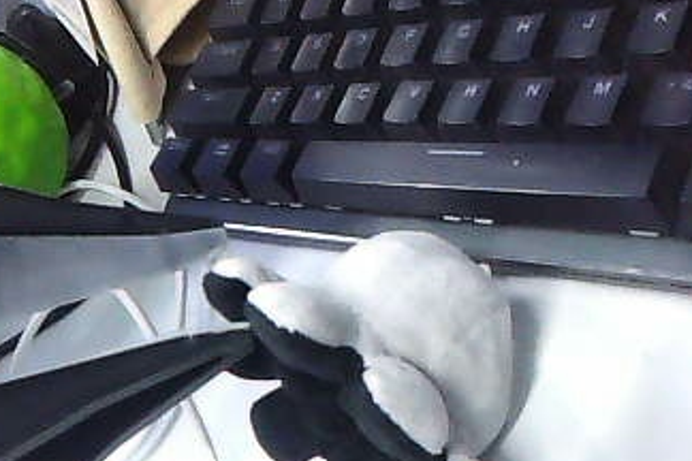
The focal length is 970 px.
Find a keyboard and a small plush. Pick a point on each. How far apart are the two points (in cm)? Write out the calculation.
Keyboard: pixel (669, 41), depth ≈ 22.4 cm
Small plush: pixel (385, 353), depth ≈ 22.1 cm
Difference in the image plane ≈ 9.7 cm
Depth difference = 22.4 - 22.1 = 0.3 cm
Straight-line distance = √(difference in the image plane² + depth difference²) = √(9.7² + 0.3²) = 9.7 cm
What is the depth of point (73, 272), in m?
0.239
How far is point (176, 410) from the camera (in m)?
0.323
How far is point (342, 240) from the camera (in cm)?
29.1
